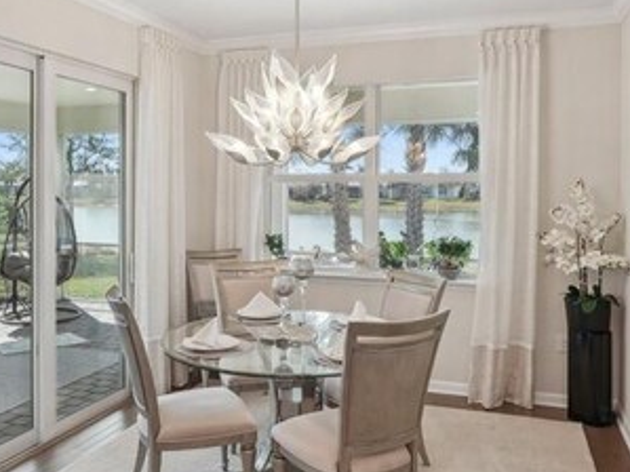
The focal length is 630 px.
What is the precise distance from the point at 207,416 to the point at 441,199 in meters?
2.67

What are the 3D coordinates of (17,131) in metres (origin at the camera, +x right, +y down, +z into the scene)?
(-1.69, -0.60, 3.49)

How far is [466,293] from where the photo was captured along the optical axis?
475cm

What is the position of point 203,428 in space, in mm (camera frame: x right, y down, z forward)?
(-500, 844, 2858)

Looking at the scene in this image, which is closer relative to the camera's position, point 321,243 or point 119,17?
point 119,17

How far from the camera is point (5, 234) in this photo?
347 cm

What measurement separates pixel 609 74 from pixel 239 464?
11.3ft

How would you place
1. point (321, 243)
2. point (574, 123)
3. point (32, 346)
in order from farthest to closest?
point (321, 243)
point (574, 123)
point (32, 346)

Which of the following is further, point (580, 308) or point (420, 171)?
point (420, 171)

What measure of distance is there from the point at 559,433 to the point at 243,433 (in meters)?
2.13

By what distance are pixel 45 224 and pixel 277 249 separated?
6.34 ft

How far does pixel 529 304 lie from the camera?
4.44m

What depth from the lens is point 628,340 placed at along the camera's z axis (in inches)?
158

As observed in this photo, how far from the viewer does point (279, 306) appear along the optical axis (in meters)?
3.57

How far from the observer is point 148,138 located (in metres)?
4.32

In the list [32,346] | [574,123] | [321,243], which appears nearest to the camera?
[32,346]

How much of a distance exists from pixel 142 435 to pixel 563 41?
3.70m

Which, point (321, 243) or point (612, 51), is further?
point (321, 243)

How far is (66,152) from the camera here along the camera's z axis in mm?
3859

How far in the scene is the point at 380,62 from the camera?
4851 millimetres

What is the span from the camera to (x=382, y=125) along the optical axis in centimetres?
497

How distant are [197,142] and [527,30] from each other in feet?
8.78

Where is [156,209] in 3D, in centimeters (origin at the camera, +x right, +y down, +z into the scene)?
(-112, -20, 440)
